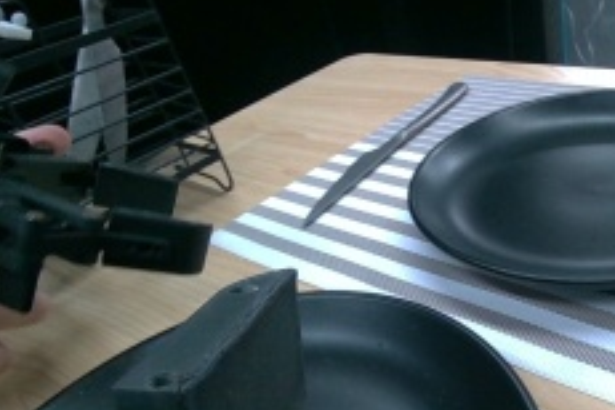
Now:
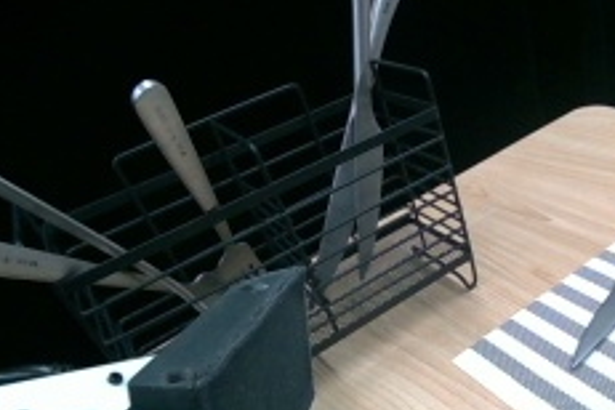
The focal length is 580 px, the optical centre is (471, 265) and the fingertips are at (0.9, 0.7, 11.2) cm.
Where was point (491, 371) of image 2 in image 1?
[236, 240]
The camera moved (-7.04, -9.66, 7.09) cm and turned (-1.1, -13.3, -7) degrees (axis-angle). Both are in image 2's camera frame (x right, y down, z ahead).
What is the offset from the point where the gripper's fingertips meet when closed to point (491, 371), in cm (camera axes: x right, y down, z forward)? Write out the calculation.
In image 1: (236, 240)
Lens distortion: small
Without the rotation = (236, 240) rotated by (1.1, 13.3, 7) degrees = (386, 212)
Disparity in y = 212 - 371 = -159 px
Pixels from centre = 212 - 265 = -53 px
Depth = (focal length · move down - pixels from centre · move ahead) / disparity = (580 · (-9.66) - (-53) · 7.09) / (-159) = (-5602.8 - (-375.77)) / (-159) = -5227.03 / (-159) = 32.9 cm
Right of the camera = (x - centre x) · depth / focal length = (491 - 471) · 32.9 / 580 = 1.1 cm
Down from the camera = (y - centre y) · depth / focal length = (371 - 265) · 32.9 / 580 = 6.0 cm
Offset = (right, down, depth) - fingertips = (1.1, 6.0, 32.9) - (0.9, 0.7, 11.2) = (0.2, 5.3, 21.7) cm
Between the fingers? no
